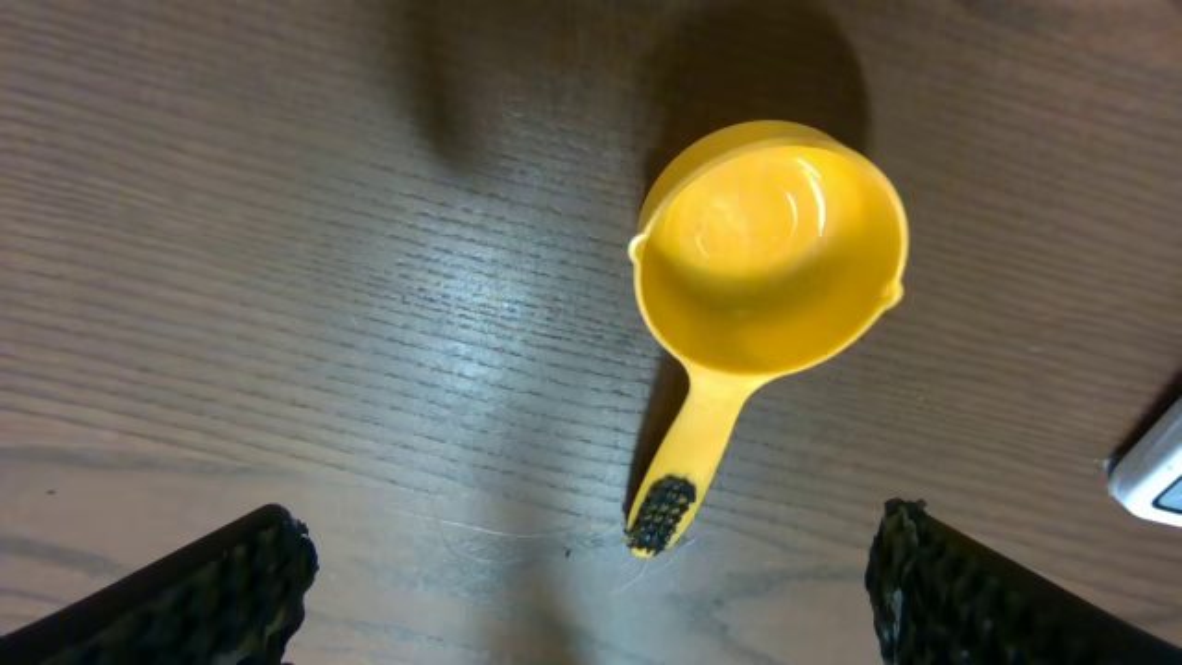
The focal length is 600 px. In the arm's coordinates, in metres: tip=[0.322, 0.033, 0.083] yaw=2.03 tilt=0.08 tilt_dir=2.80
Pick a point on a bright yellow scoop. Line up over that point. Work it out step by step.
Bright yellow scoop: at (769, 246)
Going straight down, the gripper lands at: (576, 323)
Gap right in the picture ≈ 0.055 m
Gap up in the picture ≈ 0.025 m
Picture right, in the arm's axes = (cos(yaw), sin(yaw)) = (cos(2.03), sin(2.03)) = (-0.443, 0.896)
Picture up, in the arm's axes = (-sin(yaw), cos(yaw)) = (-0.896, -0.443)
Move = gap right * picture right + gap up * picture up = 0.055 * (-0.443, 0.896) + 0.025 * (-0.896, -0.443) = (-0.047, 0.038) m
Goal = tip + move = (0.322, 0.033) + (-0.047, 0.038) = (0.275, 0.071) m
Length of the move = sqrt((-0.047)^2 + 0.038^2) = 0.060 m
Lined up to begin with (within 0.02 m)? 0.060 >= 0.02, so no
